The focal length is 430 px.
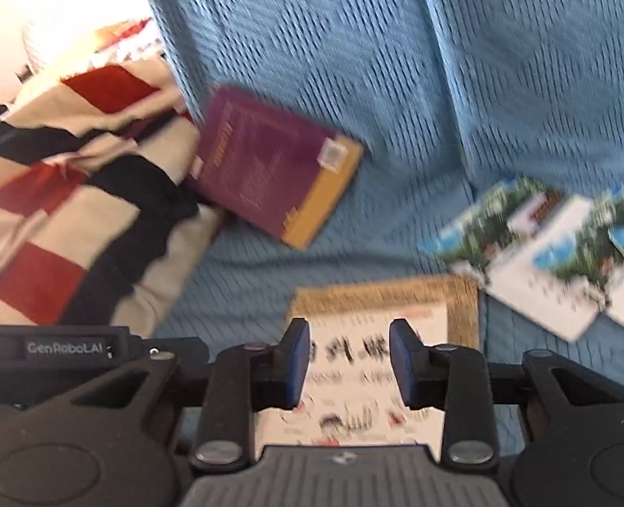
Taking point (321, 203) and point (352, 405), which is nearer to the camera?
point (352, 405)

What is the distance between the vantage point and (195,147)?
22.22 inches

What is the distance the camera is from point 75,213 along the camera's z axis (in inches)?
18.35

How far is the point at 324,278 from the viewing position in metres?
0.473

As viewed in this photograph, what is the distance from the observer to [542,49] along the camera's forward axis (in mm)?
397

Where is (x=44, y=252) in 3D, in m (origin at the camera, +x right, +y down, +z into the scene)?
(-0.310, 0.002, 0.427)

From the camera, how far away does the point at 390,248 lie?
474 mm

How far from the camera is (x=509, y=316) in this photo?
35.1cm

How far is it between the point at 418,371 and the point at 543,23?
1.525 ft

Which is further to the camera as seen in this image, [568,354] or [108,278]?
[108,278]

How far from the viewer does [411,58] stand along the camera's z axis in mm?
441

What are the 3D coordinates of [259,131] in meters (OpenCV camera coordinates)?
(-0.068, -0.153, 0.525)

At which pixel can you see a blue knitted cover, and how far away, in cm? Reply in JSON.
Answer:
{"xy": [542, 43], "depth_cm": 39.2}

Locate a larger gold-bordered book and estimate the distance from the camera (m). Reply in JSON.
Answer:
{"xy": [461, 308], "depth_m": 0.362}

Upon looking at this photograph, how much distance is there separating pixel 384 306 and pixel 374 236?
0.125 meters

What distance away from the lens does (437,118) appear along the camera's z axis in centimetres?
47.0

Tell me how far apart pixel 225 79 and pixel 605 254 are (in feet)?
1.591

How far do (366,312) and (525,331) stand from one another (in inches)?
5.81

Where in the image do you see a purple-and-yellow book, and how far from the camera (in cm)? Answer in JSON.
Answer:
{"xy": [271, 170], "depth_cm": 52.9}
